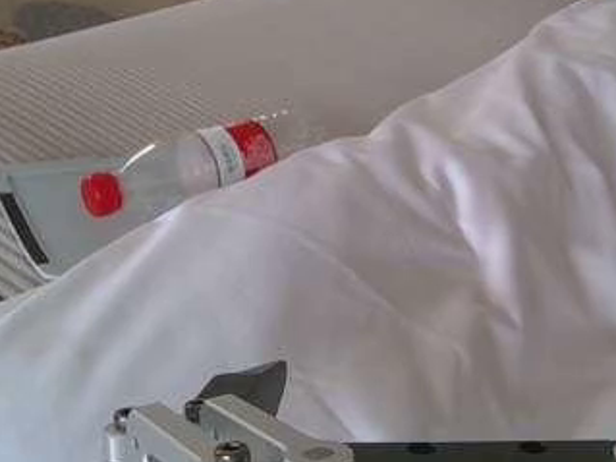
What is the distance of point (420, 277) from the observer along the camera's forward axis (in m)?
0.35

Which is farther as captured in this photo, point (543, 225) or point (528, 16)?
point (528, 16)

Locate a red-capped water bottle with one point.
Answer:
[176, 171]

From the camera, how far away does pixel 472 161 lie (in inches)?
17.31

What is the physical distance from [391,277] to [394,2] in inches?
35.93

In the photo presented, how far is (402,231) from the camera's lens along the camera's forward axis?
37.4 cm

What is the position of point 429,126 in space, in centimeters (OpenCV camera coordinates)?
(8.0, -6.8, 49.4)

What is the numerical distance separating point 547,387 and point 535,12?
1140 millimetres

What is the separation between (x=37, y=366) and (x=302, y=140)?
438 millimetres

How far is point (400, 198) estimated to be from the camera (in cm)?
39.6

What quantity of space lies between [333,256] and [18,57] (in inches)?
22.07

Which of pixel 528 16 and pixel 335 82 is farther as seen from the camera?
pixel 528 16

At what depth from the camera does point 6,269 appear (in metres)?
0.54

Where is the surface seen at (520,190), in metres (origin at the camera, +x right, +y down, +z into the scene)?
(0.123, -0.023, 0.431)

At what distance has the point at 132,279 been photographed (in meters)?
0.30

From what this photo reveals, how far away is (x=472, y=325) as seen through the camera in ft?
1.10

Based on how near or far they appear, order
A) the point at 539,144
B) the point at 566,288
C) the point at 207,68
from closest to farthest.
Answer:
the point at 566,288 → the point at 539,144 → the point at 207,68

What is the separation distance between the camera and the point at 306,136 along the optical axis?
675mm
